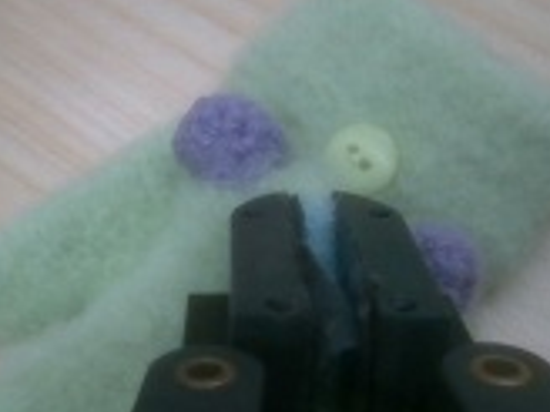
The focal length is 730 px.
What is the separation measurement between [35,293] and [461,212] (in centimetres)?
7.1

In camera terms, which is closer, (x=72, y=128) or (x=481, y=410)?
(x=481, y=410)

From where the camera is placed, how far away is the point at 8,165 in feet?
0.465

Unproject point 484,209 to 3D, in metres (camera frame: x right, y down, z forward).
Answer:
(0.034, 0.001, 0.119)

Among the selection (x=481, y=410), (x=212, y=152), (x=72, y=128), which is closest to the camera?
(x=481, y=410)

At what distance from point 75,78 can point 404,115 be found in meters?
0.068

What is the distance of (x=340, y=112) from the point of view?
0.413 feet

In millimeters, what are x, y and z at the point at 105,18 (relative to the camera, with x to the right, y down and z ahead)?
(-36, -40, 153)

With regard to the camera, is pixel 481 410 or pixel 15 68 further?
pixel 15 68

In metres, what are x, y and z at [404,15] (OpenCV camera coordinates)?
(0.025, -0.037, 0.141)

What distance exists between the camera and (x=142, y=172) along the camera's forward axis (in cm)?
12.4

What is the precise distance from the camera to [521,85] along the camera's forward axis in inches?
5.28

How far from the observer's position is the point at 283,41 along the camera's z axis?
140 millimetres

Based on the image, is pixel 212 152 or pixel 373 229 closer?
pixel 373 229

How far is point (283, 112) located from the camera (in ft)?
0.420

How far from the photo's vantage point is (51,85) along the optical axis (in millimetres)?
148

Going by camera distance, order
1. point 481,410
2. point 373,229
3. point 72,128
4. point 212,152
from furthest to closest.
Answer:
point 72,128 > point 212,152 > point 373,229 > point 481,410

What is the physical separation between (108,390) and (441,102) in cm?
7.0

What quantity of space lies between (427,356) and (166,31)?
9.8cm

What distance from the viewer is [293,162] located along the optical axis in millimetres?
121

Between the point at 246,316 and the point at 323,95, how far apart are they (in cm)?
6.2

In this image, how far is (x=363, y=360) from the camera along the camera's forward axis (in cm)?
8.0

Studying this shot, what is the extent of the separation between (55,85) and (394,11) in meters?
0.069
